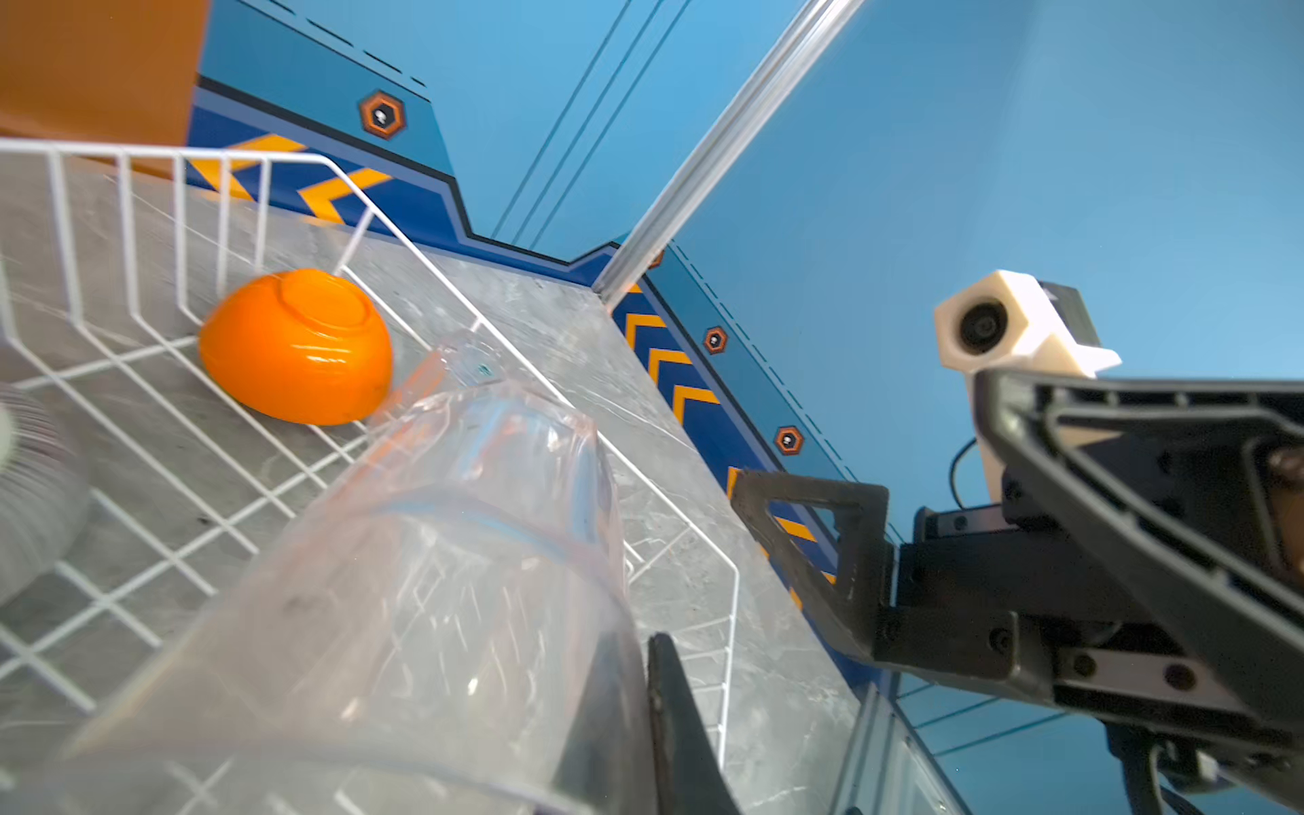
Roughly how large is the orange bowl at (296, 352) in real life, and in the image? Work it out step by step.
Real size ≈ 9.7 cm
Edges: (289, 420), (302, 269)
Apparent size = √((302 - 289)² + (420 - 269)²) = 152 px
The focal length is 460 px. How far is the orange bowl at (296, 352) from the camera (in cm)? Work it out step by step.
Depth = focal length · real size / apparent size = 460 · 9.7 / 152 = 29.4 cm
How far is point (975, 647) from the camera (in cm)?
14.4
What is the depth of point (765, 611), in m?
0.579
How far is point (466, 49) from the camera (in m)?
0.460
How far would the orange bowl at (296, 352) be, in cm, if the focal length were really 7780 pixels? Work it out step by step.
Depth = focal length · real size / apparent size = 7780 · 9.7 / 152 = 496.5 cm
